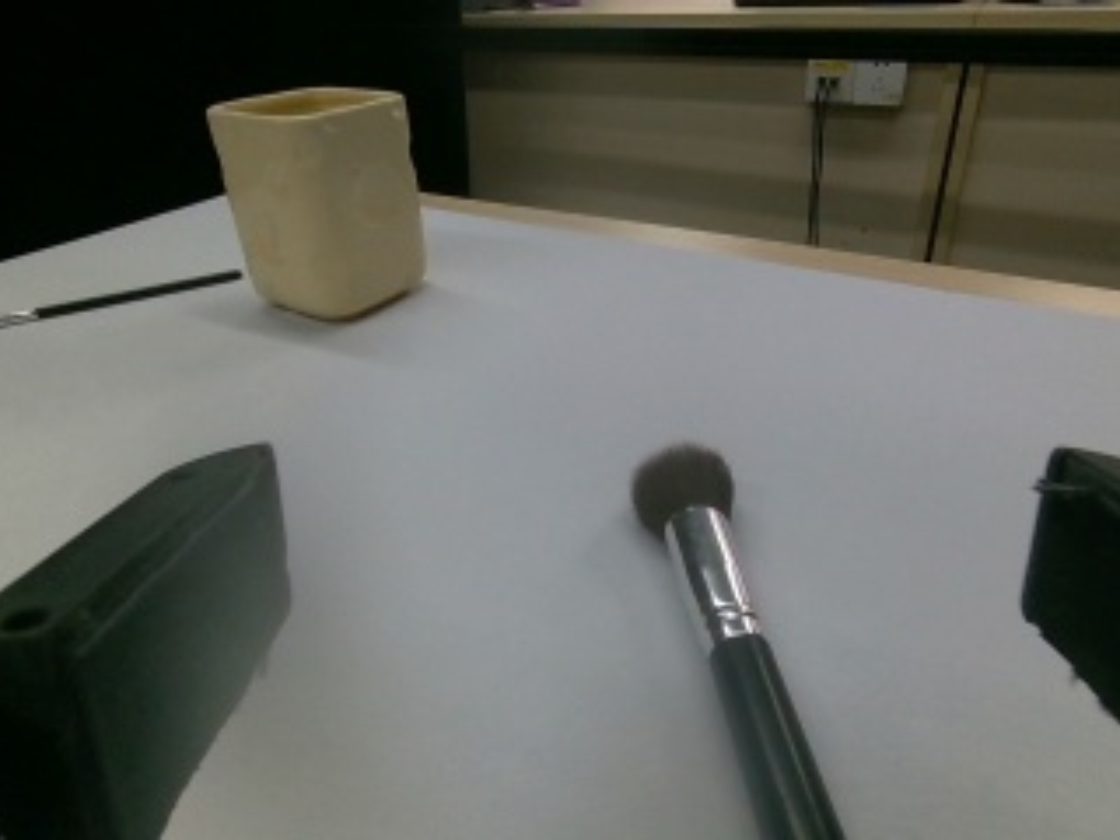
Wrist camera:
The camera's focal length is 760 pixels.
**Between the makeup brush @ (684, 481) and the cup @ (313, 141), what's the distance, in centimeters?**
Roughly 25.7cm

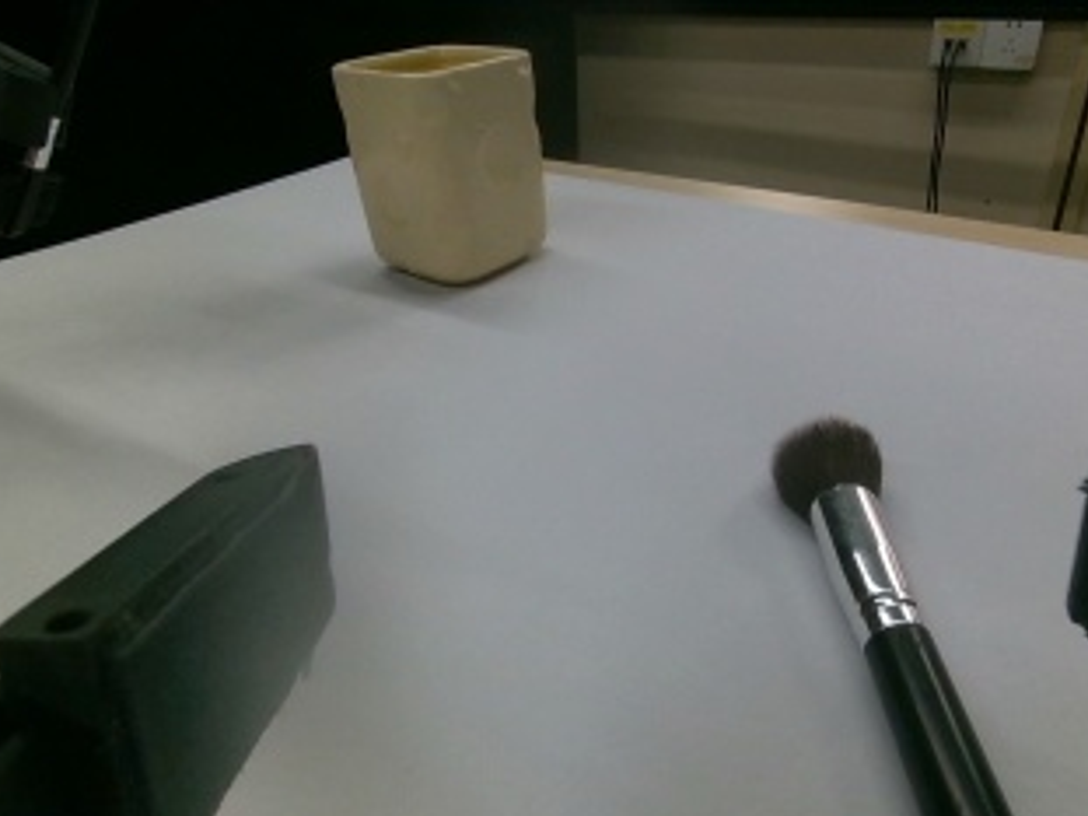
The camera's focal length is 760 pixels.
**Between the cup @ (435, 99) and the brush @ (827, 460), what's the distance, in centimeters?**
Roughly 25.5cm

